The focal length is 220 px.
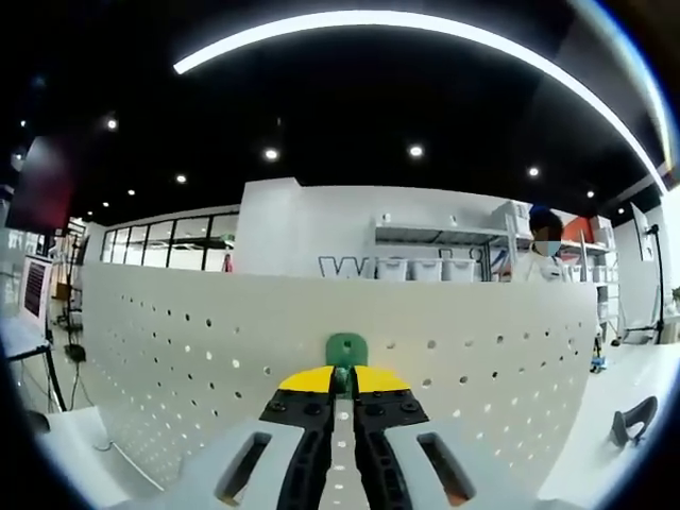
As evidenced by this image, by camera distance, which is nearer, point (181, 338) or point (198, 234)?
point (181, 338)

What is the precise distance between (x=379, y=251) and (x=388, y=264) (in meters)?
0.587

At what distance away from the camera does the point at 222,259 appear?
3.274 metres

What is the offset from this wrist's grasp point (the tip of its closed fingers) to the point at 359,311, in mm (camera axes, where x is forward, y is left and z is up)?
(4, 2, 26)

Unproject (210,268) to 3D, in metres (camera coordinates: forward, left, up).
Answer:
(3.280, 2.210, -0.089)

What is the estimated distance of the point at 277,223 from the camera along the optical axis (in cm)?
258.7

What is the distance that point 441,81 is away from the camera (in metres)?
1.402

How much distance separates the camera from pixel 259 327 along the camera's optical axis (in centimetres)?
13.7

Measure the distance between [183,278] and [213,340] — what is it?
0.189ft

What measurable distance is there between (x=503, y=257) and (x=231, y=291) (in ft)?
10.173

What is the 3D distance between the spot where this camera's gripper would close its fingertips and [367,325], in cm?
1.8

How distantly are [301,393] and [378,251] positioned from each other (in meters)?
2.544

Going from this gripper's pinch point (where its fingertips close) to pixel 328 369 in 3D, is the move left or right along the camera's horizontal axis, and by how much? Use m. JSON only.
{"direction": "left", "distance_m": 0.019}

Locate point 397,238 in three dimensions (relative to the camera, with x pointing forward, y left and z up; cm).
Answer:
(235.6, -58.2, 26.2)

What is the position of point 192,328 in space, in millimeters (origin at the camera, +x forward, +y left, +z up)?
(142, 119, -52)

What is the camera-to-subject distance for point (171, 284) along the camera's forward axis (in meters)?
0.151

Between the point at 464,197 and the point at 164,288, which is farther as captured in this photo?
the point at 464,197

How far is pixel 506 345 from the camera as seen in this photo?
116 mm

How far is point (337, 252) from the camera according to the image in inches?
103.76

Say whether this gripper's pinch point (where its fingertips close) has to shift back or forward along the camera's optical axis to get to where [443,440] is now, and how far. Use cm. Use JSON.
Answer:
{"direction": "back", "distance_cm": 8.2}

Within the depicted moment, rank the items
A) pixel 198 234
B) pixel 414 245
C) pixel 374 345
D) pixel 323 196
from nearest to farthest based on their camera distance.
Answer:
1. pixel 374 345
2. pixel 414 245
3. pixel 323 196
4. pixel 198 234

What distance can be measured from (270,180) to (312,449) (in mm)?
3065

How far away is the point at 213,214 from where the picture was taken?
3.438m

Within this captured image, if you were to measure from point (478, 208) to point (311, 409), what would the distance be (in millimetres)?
3252

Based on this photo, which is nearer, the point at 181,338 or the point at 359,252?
the point at 181,338

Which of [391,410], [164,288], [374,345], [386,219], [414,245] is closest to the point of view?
[391,410]

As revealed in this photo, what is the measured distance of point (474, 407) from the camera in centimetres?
11.1
